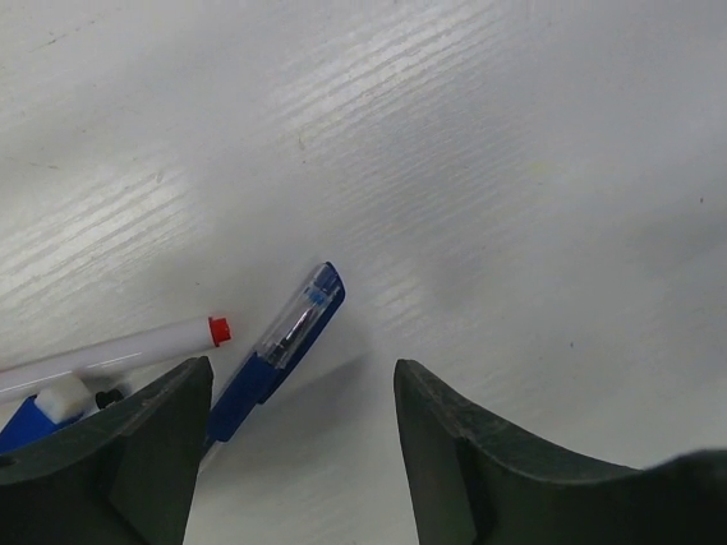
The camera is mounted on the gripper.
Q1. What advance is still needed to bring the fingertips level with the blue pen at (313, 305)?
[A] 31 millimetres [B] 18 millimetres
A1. B

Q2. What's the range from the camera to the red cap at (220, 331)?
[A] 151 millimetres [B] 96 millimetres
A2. A

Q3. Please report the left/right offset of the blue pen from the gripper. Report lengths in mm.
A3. right 3 millimetres

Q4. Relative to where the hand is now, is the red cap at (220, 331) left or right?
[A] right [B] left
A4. B

